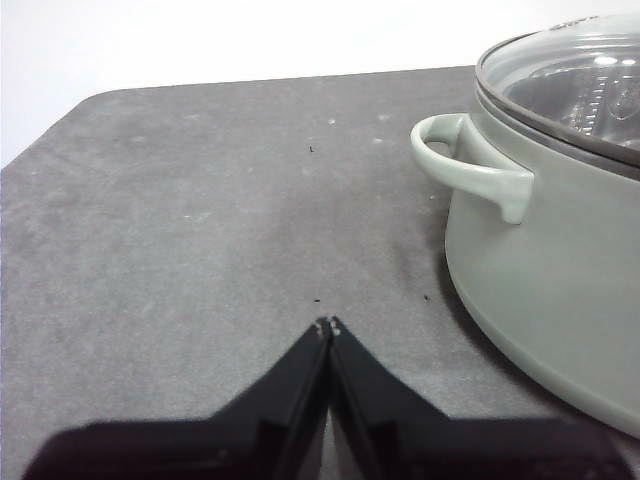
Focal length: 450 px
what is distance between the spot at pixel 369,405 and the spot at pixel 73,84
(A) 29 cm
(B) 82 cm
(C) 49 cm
(B) 82 cm
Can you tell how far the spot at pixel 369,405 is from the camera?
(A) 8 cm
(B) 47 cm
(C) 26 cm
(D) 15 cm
(A) 8 cm
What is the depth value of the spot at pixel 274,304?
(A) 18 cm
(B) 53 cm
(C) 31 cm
(C) 31 cm
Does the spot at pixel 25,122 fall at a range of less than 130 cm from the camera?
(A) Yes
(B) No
(A) Yes
